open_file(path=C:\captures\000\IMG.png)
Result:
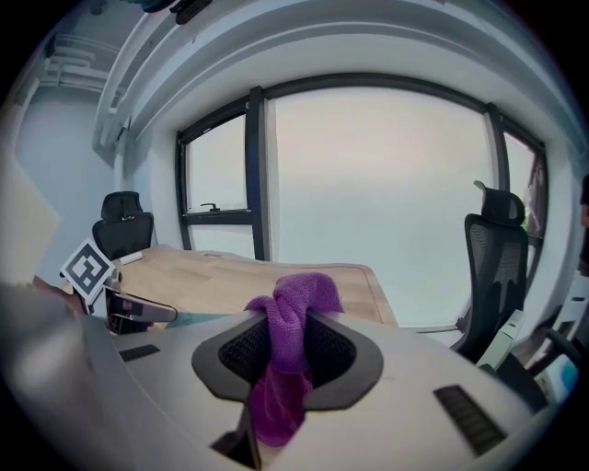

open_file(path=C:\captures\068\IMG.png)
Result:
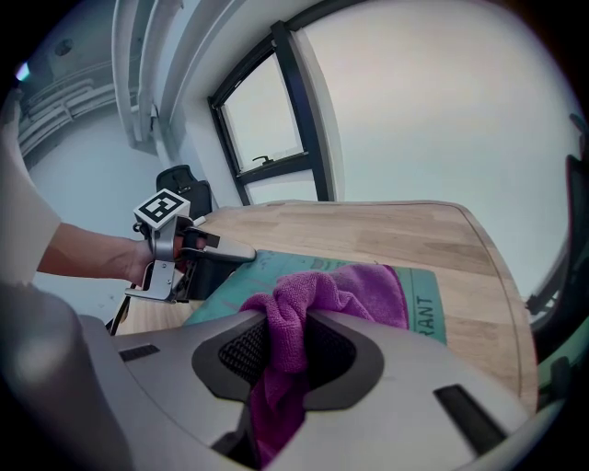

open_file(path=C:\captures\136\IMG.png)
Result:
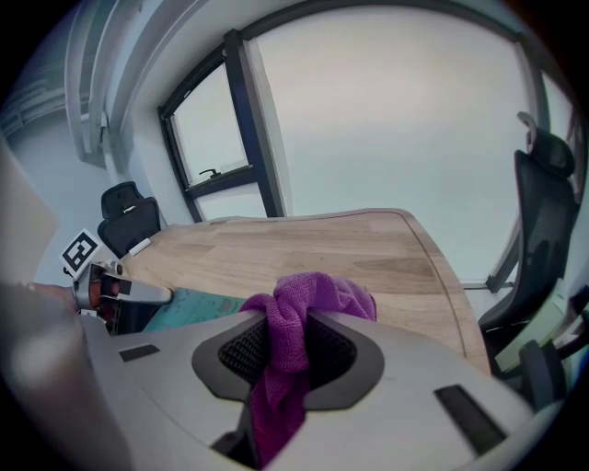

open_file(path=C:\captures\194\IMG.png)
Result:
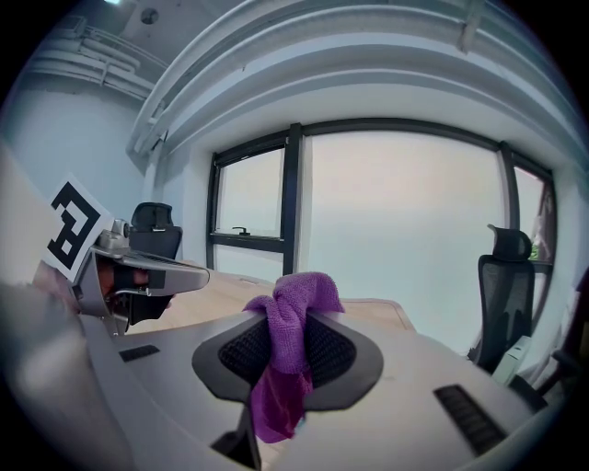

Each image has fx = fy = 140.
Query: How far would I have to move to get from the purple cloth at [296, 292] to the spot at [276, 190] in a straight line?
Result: 1015 mm.
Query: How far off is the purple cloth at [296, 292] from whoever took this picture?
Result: 93 mm.
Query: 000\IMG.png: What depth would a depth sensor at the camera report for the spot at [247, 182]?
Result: 799 mm.
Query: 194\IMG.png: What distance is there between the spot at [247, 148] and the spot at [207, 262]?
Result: 1139 mm.
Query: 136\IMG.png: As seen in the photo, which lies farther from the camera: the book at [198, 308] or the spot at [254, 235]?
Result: The spot at [254, 235].
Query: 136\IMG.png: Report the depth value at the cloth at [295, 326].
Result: 80 mm.
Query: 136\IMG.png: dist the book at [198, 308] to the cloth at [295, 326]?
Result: 141 mm.
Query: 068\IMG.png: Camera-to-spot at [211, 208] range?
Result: 1141 mm.
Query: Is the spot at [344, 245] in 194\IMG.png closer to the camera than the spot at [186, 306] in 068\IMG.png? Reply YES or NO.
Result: NO.
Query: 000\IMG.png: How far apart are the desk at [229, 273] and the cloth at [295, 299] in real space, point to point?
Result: 427 mm.
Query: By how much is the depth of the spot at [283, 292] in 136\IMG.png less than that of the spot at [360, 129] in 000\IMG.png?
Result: 505 mm.
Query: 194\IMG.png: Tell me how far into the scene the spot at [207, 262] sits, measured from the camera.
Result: 1259 mm.
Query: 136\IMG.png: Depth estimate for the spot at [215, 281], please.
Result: 237 mm.
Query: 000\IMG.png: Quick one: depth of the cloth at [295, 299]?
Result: 88 mm.
